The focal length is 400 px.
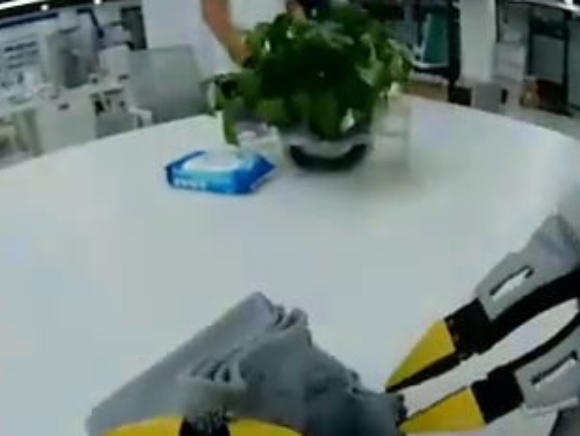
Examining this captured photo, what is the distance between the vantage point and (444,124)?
1.252 m

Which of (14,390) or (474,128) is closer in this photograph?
(14,390)

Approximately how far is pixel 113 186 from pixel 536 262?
700 millimetres

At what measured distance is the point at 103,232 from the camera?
52.6cm

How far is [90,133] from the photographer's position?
2.569m

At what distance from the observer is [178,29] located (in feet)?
11.527

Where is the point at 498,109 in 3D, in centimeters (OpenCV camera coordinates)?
(214.3, -109.3, 349.8)

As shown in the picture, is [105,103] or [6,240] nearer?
[6,240]

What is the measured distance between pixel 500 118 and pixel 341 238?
1387 mm

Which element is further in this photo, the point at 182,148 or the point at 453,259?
the point at 182,148

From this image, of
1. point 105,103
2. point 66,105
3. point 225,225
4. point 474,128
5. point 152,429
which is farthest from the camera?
point 105,103

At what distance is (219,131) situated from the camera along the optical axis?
105.6cm

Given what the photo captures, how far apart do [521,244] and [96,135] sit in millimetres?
2780

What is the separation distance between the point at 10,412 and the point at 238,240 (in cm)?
34.2

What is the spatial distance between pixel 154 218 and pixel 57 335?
0.269m

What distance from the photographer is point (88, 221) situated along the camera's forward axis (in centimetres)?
56.1

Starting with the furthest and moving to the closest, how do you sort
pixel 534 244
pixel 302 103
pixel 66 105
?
pixel 66 105
pixel 302 103
pixel 534 244

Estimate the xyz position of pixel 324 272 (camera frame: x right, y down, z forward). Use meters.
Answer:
(0.040, 0.060, 0.450)

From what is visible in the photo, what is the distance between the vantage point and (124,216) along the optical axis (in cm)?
57.8

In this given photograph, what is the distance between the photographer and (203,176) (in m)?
0.661

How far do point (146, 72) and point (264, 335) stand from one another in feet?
8.328

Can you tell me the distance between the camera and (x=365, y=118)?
28.62 inches

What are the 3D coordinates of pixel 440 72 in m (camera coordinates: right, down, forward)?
(0.819, -0.756, 1.885)
